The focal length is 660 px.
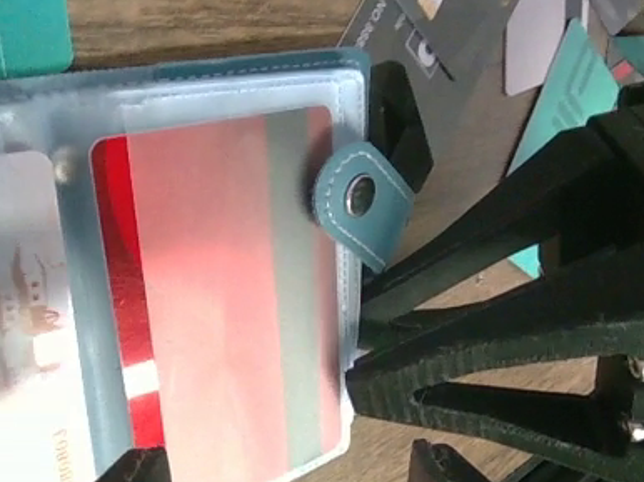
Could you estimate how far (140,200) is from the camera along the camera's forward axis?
0.382 ft

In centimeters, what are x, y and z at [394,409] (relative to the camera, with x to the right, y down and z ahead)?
(1.7, 3.9, 15.2)

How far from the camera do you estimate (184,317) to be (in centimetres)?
13.0

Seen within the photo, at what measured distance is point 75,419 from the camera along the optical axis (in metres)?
0.116

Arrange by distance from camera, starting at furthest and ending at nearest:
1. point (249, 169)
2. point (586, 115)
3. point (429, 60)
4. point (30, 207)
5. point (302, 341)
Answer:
point (586, 115)
point (429, 60)
point (302, 341)
point (249, 169)
point (30, 207)

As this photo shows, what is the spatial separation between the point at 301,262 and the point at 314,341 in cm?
2.2

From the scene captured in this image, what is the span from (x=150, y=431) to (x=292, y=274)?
4.6 cm

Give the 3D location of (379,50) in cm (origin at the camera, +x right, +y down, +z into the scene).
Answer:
(1.5, -4.8, 16.8)

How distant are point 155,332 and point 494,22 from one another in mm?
140

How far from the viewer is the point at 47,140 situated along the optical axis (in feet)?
0.336

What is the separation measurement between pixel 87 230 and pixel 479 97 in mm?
137

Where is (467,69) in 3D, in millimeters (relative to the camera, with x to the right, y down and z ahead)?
(43, -51, 197)

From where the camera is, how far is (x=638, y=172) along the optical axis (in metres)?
0.149

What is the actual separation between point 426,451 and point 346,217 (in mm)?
74

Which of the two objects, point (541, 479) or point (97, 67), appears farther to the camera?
point (541, 479)

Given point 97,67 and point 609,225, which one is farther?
point 609,225

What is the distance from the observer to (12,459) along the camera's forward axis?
109 millimetres

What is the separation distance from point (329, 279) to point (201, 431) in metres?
0.046

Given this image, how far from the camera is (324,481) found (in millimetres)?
196

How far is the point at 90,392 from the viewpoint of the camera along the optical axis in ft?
0.384

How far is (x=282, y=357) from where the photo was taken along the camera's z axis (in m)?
0.155

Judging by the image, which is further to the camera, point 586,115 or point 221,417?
point 586,115

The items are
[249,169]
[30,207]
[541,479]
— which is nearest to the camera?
[30,207]
